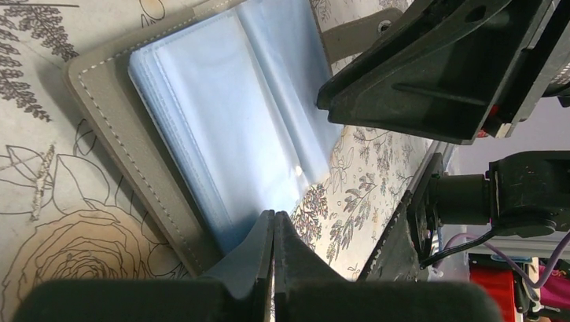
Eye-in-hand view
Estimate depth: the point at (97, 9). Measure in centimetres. 10.1 cm from the camera.
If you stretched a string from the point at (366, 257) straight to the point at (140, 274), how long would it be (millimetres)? ~195 mm
